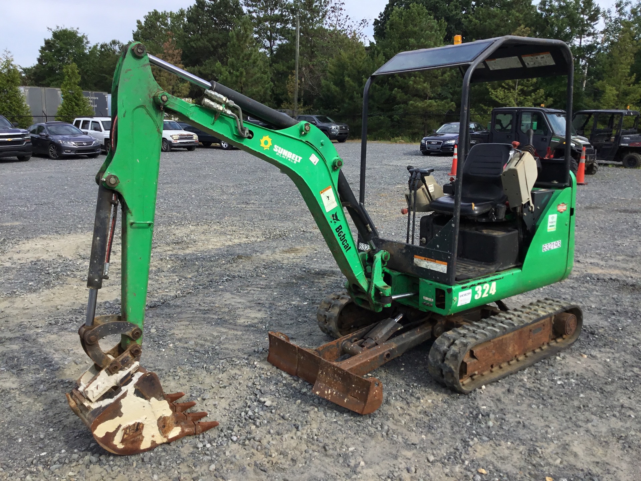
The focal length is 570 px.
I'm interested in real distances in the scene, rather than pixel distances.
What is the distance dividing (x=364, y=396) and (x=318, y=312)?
1.40 metres

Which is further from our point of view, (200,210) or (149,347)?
(200,210)

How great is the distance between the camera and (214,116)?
12.0ft

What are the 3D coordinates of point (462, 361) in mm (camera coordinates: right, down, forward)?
(1100, 939, 4426)

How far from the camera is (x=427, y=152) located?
25.5m

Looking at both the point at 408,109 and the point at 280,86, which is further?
the point at 280,86

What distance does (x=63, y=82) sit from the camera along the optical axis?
34.2 m

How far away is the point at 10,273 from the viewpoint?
7.44 meters

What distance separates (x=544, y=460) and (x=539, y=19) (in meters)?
42.3

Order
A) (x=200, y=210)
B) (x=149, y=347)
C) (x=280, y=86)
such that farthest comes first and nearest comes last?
1. (x=280, y=86)
2. (x=200, y=210)
3. (x=149, y=347)

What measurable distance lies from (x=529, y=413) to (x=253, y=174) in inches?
564

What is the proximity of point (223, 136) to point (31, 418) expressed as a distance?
2421mm

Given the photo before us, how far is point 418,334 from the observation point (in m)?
4.83

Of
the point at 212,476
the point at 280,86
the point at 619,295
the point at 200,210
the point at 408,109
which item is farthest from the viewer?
the point at 280,86

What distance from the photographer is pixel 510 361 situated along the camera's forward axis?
4.93 m

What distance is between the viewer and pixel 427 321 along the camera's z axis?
5.07 m

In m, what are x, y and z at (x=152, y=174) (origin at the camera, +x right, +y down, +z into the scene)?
(-1.04, -0.41, 3.53)

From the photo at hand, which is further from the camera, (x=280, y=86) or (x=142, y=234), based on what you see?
(x=280, y=86)

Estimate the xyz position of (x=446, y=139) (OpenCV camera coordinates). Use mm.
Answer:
(5416, -4340, 24500)

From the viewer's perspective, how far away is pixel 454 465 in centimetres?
362

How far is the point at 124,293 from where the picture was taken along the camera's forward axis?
358 cm

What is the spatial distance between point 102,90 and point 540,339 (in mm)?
67414

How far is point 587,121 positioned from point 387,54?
20.9 metres
